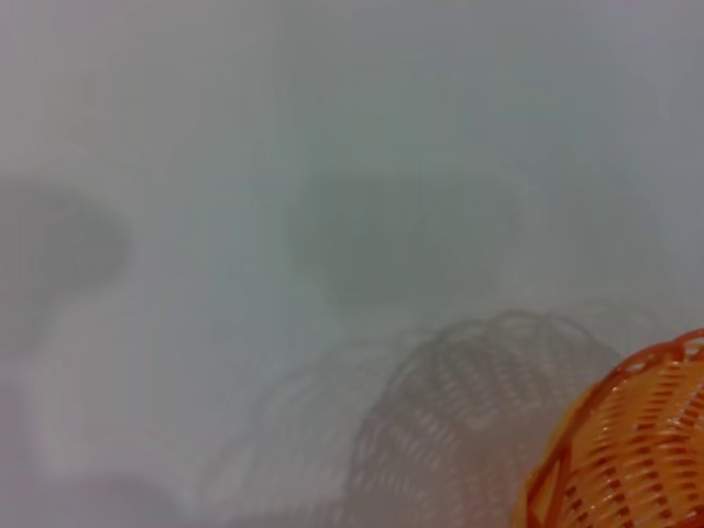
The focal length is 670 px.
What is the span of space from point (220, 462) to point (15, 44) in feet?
0.457

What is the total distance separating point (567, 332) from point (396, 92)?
130 millimetres

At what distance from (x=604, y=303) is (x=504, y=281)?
6.5 centimetres

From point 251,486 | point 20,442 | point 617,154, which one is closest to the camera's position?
point 20,442

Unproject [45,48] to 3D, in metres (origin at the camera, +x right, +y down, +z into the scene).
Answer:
(-0.091, -0.067, 0.207)

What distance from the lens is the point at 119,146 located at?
8.32 inches

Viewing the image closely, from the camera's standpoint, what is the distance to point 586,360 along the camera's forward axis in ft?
0.997

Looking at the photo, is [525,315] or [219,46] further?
[525,315]

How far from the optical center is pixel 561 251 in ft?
1.033

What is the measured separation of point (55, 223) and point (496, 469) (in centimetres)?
17.9

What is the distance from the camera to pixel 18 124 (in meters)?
0.196

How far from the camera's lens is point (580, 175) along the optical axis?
1.108 ft

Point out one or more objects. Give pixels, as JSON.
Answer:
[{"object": "basket", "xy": [633, 451]}]

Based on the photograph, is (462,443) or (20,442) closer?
(20,442)

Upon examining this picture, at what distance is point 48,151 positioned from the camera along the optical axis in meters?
0.199

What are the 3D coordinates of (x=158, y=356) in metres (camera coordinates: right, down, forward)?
(-0.055, 0.027, 0.200)

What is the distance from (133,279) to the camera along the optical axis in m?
0.202

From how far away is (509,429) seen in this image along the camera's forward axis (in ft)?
0.879
